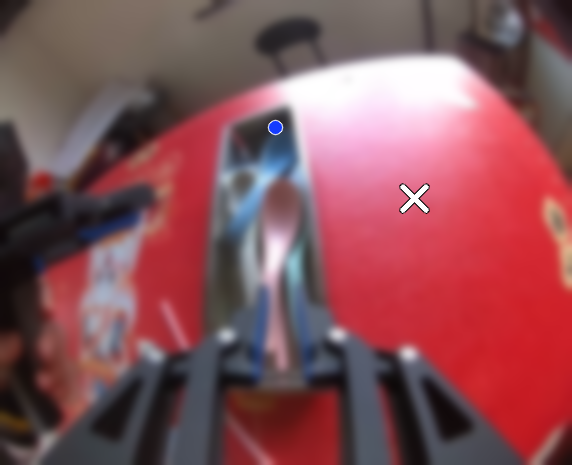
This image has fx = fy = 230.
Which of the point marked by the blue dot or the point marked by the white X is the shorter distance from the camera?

the point marked by the white X

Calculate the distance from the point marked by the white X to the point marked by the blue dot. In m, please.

~0.182 m

